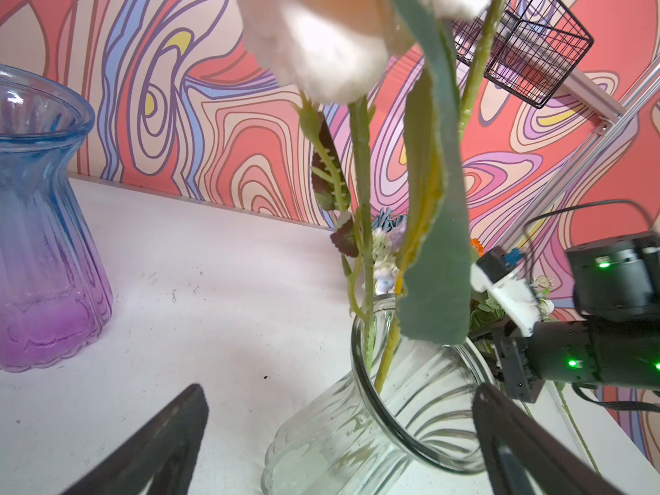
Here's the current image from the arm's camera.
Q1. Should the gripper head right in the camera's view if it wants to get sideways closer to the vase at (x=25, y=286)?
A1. No

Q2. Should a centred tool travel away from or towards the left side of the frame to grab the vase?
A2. Towards

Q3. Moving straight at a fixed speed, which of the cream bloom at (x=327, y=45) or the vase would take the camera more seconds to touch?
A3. The vase

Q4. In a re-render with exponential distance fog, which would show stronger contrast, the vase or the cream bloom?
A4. The cream bloom

